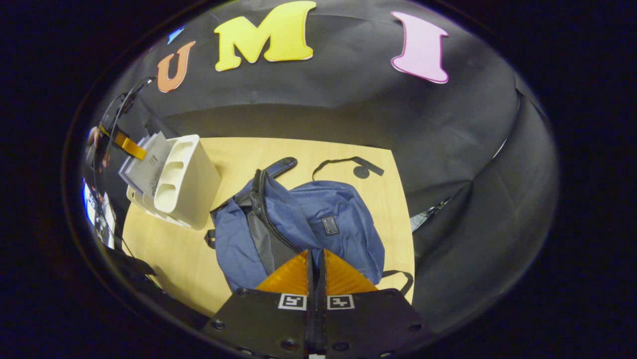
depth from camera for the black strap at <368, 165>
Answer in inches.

roughly 21.4 inches

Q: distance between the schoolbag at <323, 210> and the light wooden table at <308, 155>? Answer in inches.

roughly 11.0 inches

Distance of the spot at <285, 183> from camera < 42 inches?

yes

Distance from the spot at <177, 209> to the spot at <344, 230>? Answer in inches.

roughly 15.6 inches

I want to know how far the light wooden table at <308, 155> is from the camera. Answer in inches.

roughly 22.4 inches

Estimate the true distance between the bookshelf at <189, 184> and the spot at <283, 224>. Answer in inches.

roughly 13.6 inches

